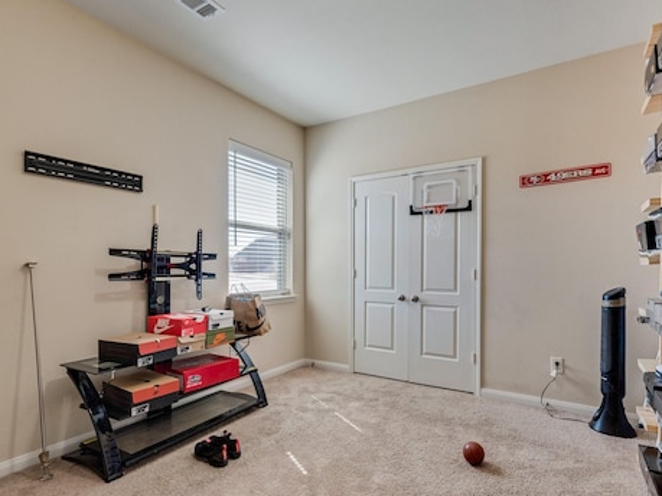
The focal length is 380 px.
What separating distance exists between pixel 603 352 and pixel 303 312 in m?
2.98

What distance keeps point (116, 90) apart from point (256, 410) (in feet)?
8.64

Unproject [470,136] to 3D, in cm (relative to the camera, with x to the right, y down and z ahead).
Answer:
(132, -104, 356)

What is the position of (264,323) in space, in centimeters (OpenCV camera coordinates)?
(-58, 69, 342)

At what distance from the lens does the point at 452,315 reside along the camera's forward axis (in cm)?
361

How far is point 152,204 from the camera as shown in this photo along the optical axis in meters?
3.03

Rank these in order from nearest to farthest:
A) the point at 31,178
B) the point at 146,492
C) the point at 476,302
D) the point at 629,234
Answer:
the point at 146,492
the point at 31,178
the point at 629,234
the point at 476,302

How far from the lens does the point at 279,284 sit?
4.35 metres

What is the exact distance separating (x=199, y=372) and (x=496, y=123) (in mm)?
3224

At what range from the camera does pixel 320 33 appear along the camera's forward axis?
2.84m

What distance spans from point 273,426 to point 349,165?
2.77 metres

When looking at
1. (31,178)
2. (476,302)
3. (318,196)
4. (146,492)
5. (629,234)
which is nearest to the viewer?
(146,492)

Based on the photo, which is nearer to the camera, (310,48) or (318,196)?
(310,48)

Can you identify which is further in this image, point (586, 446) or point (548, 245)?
point (548, 245)

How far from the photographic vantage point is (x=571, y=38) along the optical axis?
2.80 metres

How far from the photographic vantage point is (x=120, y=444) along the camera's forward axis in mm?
2439

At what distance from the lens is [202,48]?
305cm

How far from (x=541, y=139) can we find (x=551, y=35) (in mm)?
784

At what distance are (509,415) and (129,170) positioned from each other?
3471 millimetres

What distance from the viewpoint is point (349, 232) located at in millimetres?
4267

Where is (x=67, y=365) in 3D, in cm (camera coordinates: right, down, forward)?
(-156, 70, 231)

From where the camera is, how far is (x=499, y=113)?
3.41 metres

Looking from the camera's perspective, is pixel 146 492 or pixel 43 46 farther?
pixel 43 46
